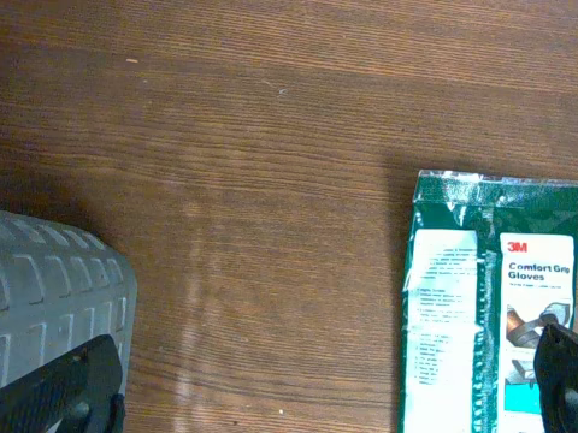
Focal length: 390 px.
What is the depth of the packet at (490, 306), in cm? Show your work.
Actual size ≈ 13.1 cm
Opposite edges: (403, 300), (574, 312)
Size in pixels = sqrt((574 - 403)^2 + (312 - 300)^2) = 171 px
Distance from the camera = focal length * actual size / size in pixels = 390 * 13.1 / 171 = 29.9 cm
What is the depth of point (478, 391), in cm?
29.1
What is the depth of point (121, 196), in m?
0.318
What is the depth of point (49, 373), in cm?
7.2
